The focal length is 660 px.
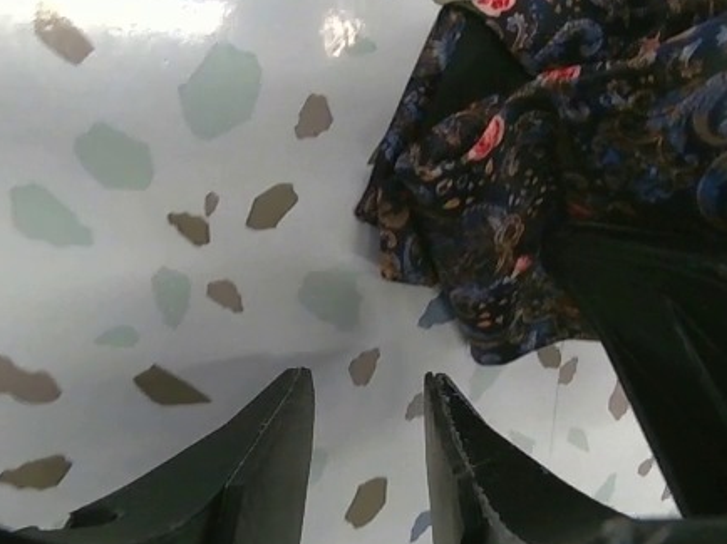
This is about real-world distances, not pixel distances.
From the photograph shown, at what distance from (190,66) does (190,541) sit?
0.338 feet

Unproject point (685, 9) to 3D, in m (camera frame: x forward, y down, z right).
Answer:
(0.146, -0.061, 0.074)

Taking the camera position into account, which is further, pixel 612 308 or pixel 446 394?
pixel 612 308

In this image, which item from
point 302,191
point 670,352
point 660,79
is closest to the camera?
point 660,79

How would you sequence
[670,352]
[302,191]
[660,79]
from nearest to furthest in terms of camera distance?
[660,79]
[670,352]
[302,191]

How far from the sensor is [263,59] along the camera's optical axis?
0.14 meters

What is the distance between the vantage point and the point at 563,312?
0.553 feet

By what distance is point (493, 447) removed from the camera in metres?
0.10

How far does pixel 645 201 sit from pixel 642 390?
0.142ft

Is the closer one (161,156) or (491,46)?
(161,156)

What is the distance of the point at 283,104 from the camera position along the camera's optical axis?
14.8cm

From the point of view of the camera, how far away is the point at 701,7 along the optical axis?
141 millimetres

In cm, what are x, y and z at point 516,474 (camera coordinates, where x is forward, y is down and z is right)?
(8.6, 2.7, 2.1)

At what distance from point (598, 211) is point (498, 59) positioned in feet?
0.17

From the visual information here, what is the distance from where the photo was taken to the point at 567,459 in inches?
8.98

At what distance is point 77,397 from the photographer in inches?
5.55

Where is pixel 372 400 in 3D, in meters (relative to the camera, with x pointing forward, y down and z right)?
(0.179, 0.035, 0.003)

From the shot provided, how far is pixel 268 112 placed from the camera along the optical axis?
147mm

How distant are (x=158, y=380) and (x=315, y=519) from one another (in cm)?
6.2

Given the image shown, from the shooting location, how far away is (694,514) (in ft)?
0.42

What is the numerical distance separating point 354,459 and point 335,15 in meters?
0.12

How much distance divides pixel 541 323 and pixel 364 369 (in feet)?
0.16
